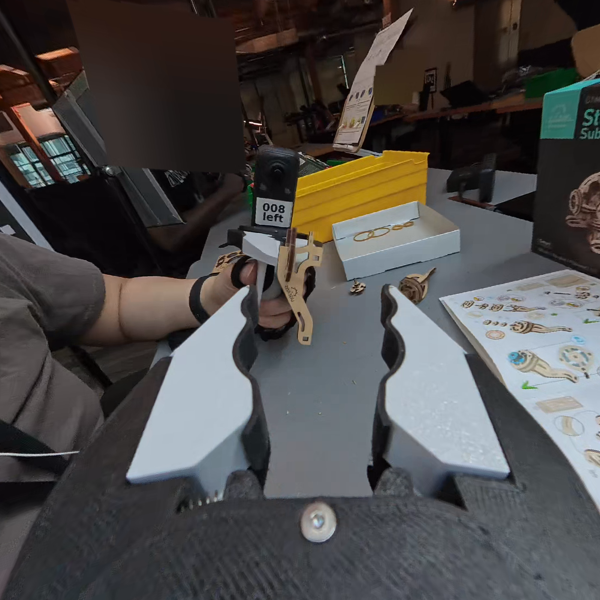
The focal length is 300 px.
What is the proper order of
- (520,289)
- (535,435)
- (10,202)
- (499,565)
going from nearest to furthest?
(499,565)
(535,435)
(520,289)
(10,202)

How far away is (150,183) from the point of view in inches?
28.66

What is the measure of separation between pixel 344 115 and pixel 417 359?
5.022ft

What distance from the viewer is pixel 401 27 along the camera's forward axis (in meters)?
1.043

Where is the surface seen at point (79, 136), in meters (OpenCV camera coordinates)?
(-0.509, -0.381, 0.767)

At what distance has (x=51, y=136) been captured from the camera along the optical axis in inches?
210.04

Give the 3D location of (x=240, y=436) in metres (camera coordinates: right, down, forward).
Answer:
(-0.013, 0.031, 0.069)

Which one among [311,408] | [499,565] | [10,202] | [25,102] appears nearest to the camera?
[499,565]

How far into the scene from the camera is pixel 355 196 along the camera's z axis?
0.569 meters

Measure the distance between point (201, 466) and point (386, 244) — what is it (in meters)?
0.500

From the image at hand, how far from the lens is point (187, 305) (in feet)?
1.344

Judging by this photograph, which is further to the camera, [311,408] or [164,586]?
[311,408]

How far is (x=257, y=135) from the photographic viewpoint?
14.622 feet

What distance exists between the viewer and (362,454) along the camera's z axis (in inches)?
8.38

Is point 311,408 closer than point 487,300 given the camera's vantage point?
Yes

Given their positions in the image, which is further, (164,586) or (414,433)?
(414,433)

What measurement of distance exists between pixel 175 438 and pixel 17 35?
198.3 cm

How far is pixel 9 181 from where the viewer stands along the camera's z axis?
0.719m

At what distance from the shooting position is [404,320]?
104 mm

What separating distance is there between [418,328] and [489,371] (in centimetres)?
2.5

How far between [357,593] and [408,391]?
4.5cm

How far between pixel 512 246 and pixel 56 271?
0.580 meters

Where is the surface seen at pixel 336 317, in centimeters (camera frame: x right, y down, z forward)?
(4.8, 2.2, 37.3)
